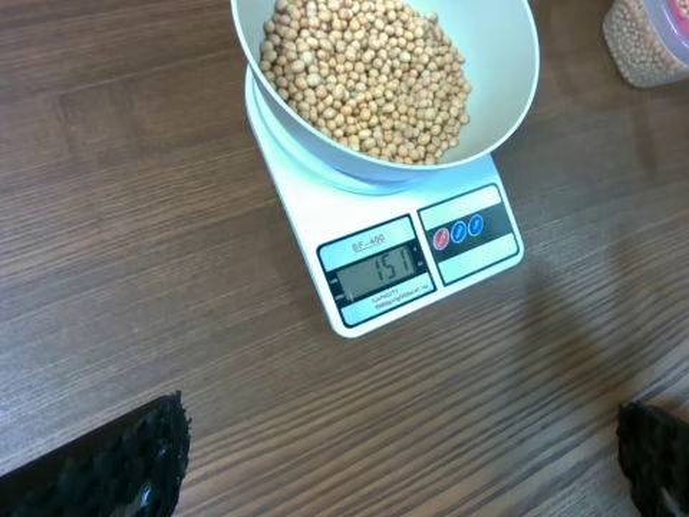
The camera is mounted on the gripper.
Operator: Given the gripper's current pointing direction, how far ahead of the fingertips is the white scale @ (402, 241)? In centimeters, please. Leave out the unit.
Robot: 21.1
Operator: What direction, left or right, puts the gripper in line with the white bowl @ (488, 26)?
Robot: right
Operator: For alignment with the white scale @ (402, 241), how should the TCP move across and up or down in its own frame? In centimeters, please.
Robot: 0.7 to the left and 5.3 down
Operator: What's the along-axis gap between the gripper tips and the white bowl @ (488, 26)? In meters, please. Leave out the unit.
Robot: 0.260
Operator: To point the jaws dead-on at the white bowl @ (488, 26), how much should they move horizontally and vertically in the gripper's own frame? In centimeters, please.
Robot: 4.8 to the right and 7.6 up
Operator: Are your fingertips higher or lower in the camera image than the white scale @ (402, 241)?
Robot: lower
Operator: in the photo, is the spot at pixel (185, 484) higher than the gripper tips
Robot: no
